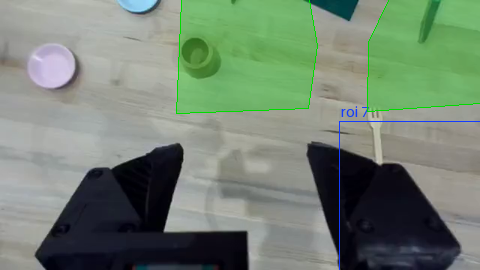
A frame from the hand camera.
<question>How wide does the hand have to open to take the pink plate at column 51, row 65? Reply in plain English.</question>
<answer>The real width of the pink plate at column 51, row 65 is roughly 9 cm.</answer>
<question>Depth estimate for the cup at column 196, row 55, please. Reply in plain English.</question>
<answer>From the lens, the cup at column 196, row 55 is about 47 cm away.</answer>
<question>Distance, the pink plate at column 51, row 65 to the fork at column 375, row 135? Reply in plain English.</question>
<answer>The straight-line distance between the pink plate at column 51, row 65 and the fork at column 375, row 135 is 58 cm.</answer>
